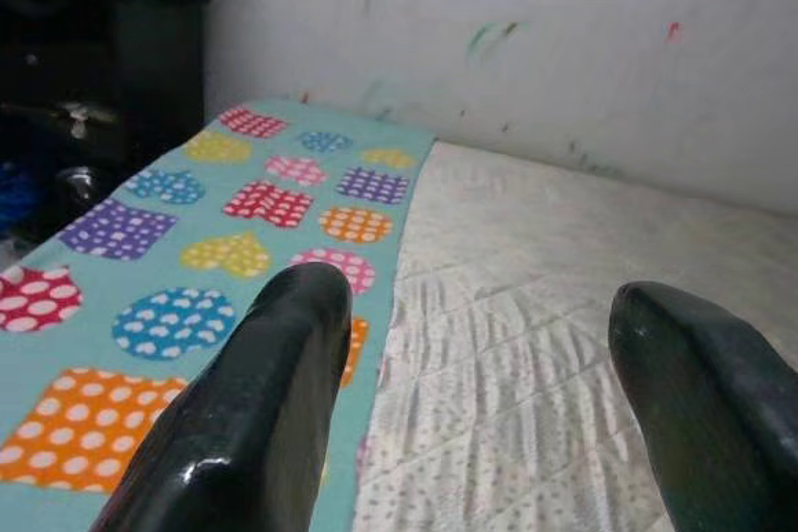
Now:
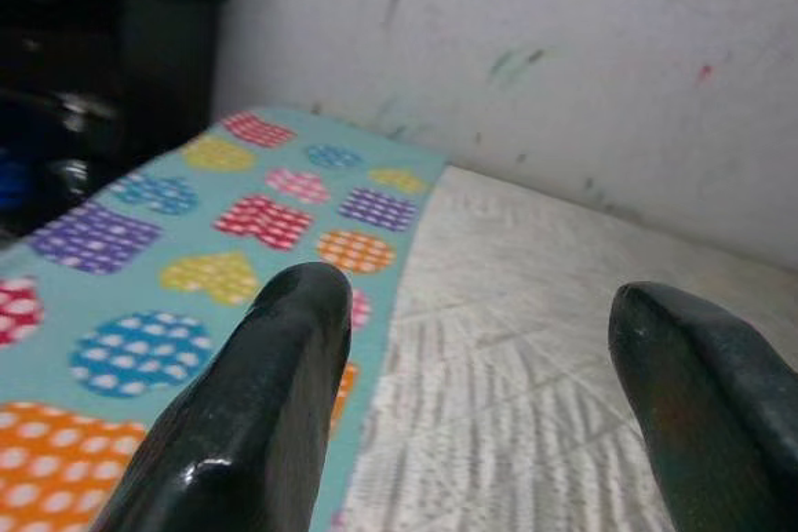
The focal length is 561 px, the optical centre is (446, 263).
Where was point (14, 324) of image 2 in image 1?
[59, 306]
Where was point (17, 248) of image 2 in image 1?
[49, 243]
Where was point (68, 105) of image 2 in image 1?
[72, 114]
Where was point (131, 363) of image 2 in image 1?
[167, 331]
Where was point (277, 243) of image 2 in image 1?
[283, 222]
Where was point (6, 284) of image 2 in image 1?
[46, 274]
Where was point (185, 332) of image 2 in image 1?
[210, 303]
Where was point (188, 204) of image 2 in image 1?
[196, 194]
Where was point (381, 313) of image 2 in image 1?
[384, 276]
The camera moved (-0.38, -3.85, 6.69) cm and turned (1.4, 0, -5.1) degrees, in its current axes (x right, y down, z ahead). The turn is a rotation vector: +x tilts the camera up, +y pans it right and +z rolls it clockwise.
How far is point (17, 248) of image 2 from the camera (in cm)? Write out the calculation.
Match in image 1: (49, 243)
Lens distortion: small
Without the rotation = (49, 243) rotated by (-1.4, 0, 5.1) degrees = (52, 222)
Parallax in x = 52 - 17 = 35 px
Pixels from centre = 52 - 446 = -394 px
Depth = (focal length * move right - pixels from centre * move ahead) / parallax = (561 * (-0.38) - (-394) * 6.69) / 35 = (-213.18 - (-2635.86)) / 35 = 2422.68 / 35 = 69.2 cm
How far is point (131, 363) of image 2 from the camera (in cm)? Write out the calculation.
Match in image 1: (167, 331)
Lens distortion: small
Without the rotation = (167, 331) rotated by (-1.4, 0, 5.1) degrees = (161, 320)
Parallax in y = 320 - 363 = -43 px
Pixels from centre = 320 - 263 = 57 px
Depth = (focal length * move down - pixels from centre * move ahead) / parallax = (561 * (-3.85) - 57 * 6.69) / (-43) = (-2159.85 - 381.33) / (-43) = -2541.18 / (-43) = 59.1 cm
